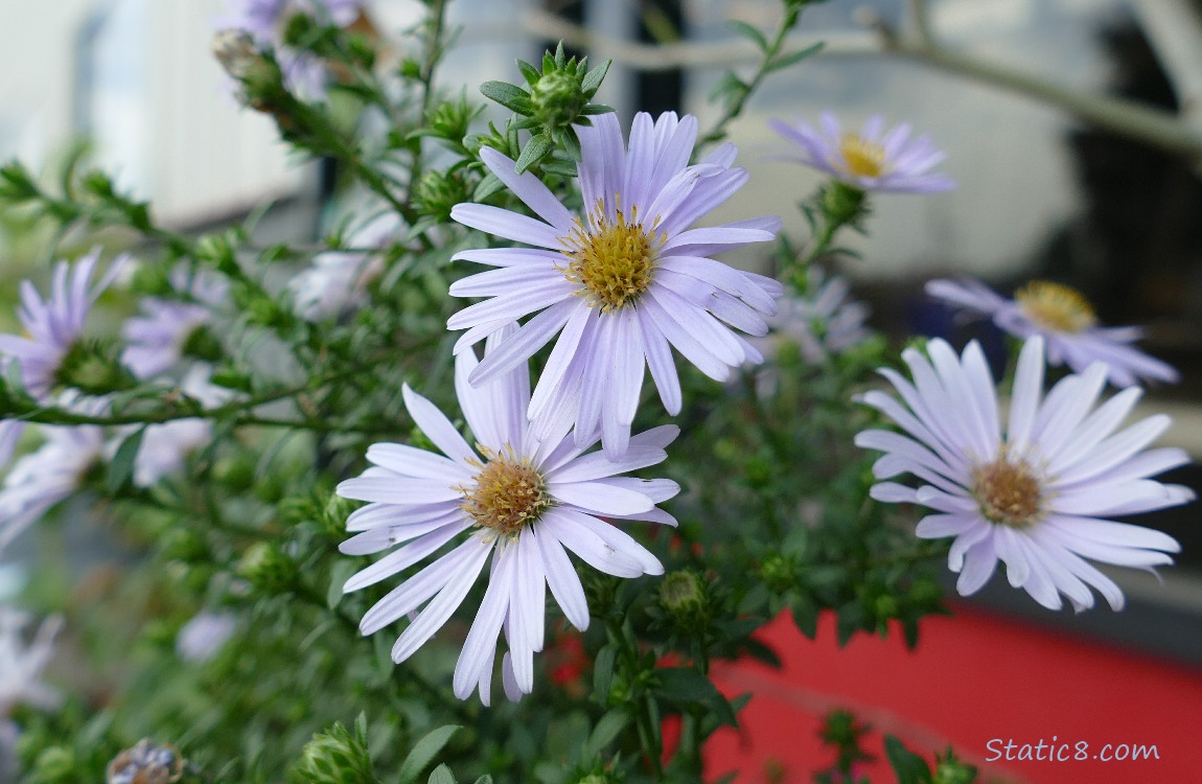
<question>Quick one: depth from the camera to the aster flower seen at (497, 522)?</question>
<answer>100mm</answer>
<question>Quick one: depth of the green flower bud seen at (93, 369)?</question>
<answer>125mm</answer>
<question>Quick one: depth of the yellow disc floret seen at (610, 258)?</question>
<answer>96mm</answer>
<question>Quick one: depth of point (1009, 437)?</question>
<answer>122mm</answer>
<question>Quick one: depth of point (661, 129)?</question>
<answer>95mm</answer>
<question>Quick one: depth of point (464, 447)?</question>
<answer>103mm</answer>
